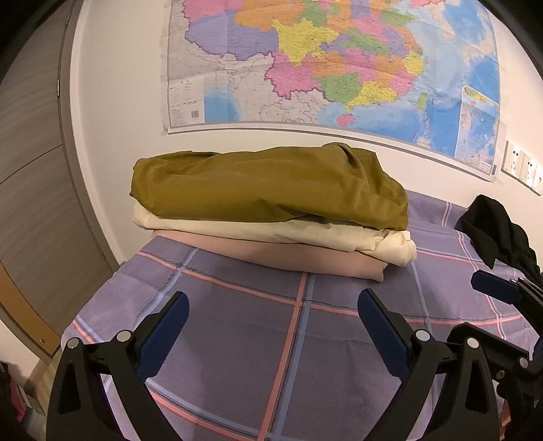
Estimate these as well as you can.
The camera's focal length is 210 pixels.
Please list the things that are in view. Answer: Folded fabrics, patterned sheet, wall map, black cloth, wall sockets, black gripper parts
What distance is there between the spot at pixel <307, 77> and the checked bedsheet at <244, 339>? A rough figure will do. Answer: 452 mm
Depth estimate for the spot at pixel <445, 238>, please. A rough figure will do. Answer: 303 mm
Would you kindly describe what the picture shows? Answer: A stack of folded fabrics lies on a surface covered with a striped, checked sheet, beneath a colourful map on the wall, with black gripper parts in the foreground.
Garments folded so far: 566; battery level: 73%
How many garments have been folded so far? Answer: A total of 566 garments have been folded so far.
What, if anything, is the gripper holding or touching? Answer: Nothing that can be seen
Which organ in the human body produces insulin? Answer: The pancreas
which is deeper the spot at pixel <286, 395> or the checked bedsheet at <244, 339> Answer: The checked bedsheet at <244, 339>
